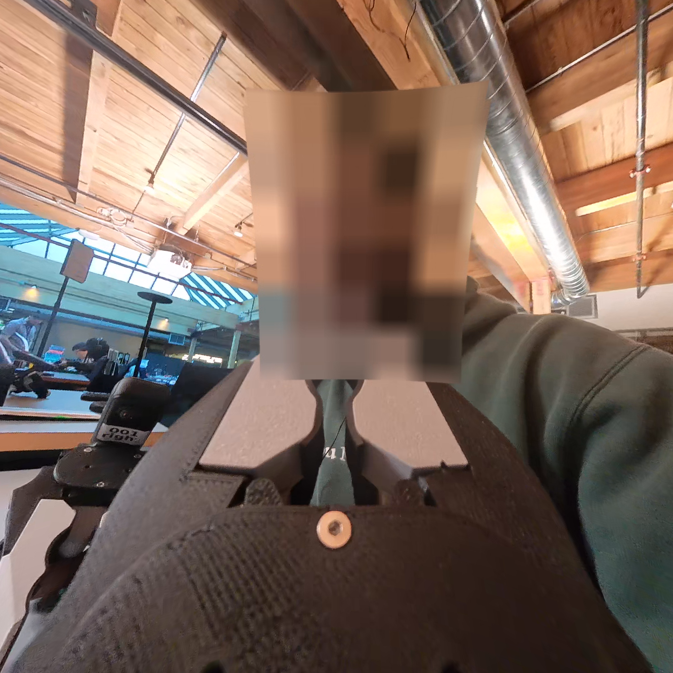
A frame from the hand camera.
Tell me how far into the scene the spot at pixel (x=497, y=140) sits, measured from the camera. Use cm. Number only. 192.7
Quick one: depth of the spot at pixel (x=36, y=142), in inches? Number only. 129.1
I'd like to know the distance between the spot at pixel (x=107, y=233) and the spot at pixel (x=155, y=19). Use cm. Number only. 349.5
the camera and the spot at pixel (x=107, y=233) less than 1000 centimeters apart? Yes.
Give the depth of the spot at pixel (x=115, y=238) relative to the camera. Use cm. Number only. 464.7
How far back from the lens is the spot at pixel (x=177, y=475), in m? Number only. 0.062
